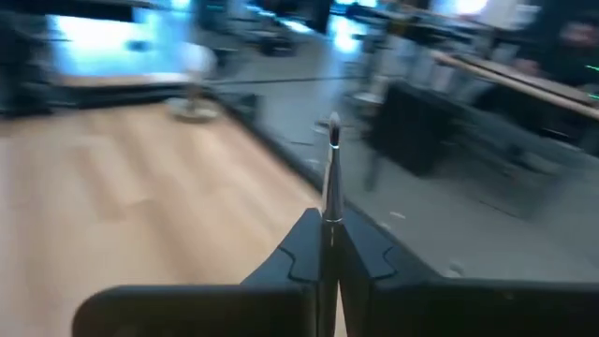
How much farther into the scene does the point at (48,39) lie than the point at (184,279), in m? Reply in plain English. Compared with the point at (184,279), the point at (48,39) is farther from the lens by 0.195m.
What's the depth to the point at (333,223), in m? Reply in plain English. From the viewpoint of this photo, the point at (333,223) is 0.094m away.
Need to know the nearer one: the point at (401,128) or the point at (182,80). Reply in plain English. Of the point at (182,80) and the point at (401,128), the one nearer the lens is the point at (182,80).
what is distance between the point at (333,223) and the point at (401,128)
(in m) Reply in plain English. The point at (333,223) and the point at (401,128) are 2.419m apart.
